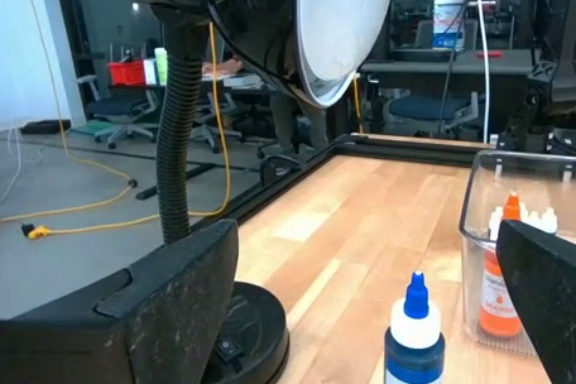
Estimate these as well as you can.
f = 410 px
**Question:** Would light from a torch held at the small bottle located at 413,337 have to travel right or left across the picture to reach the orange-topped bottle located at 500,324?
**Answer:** right

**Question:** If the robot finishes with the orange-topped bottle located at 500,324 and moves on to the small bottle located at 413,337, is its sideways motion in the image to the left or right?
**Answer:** left

